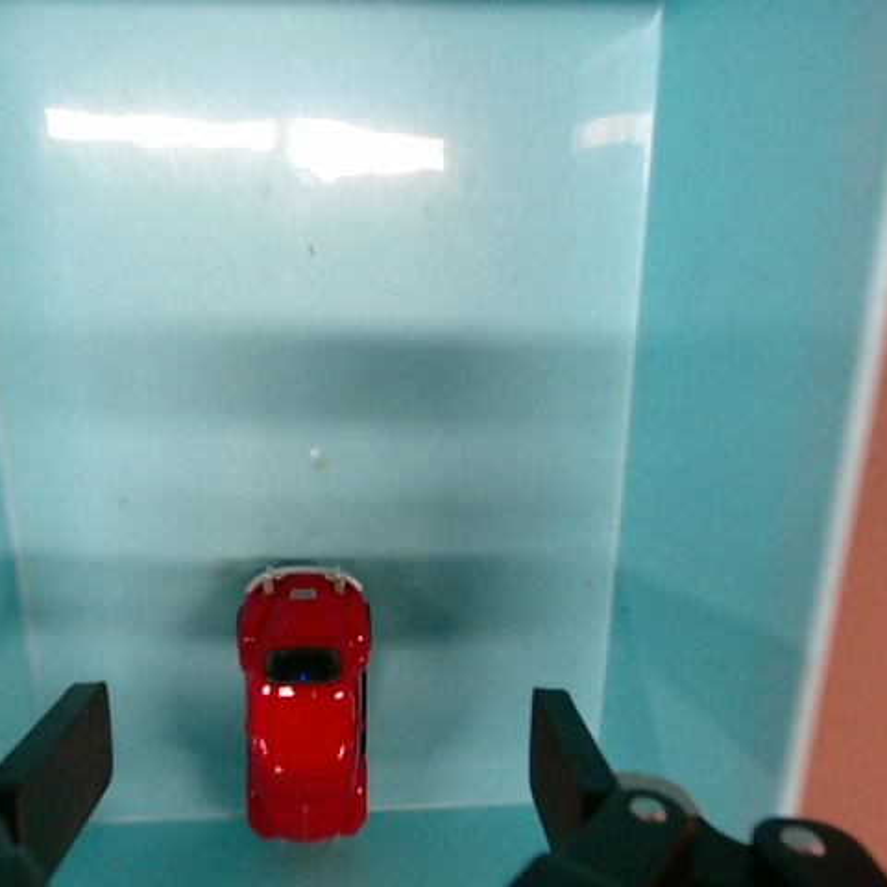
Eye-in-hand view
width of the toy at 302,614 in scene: 38 mm
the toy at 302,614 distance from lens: 232 mm
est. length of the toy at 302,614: 90 mm
